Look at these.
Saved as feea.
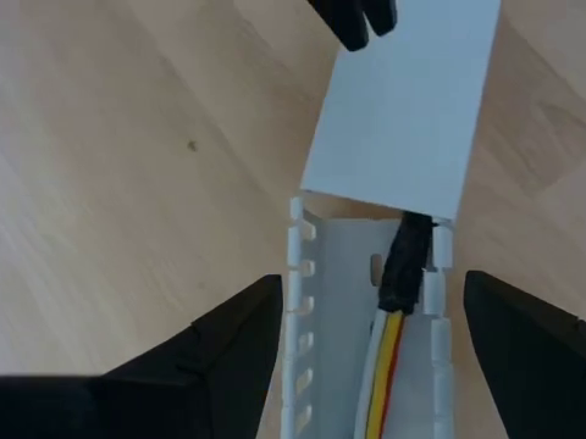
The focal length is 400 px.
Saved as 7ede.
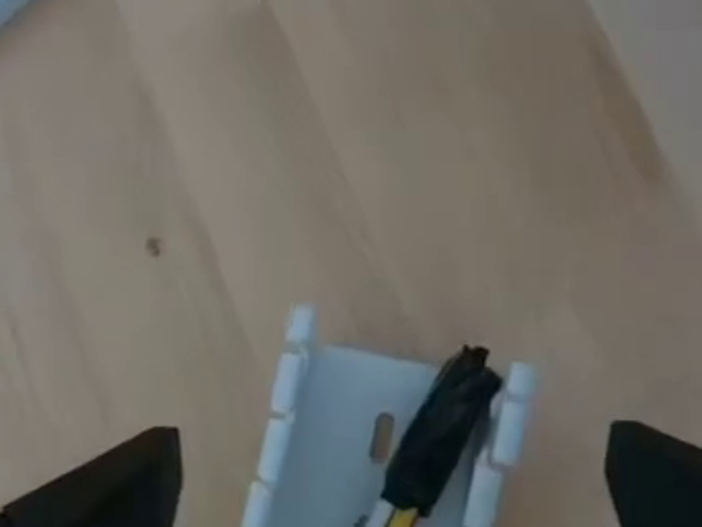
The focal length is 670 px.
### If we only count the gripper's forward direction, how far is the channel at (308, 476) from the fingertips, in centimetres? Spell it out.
Six centimetres.

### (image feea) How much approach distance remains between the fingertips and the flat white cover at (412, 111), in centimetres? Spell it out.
Three centimetres.

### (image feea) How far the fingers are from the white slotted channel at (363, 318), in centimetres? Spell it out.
Six centimetres.

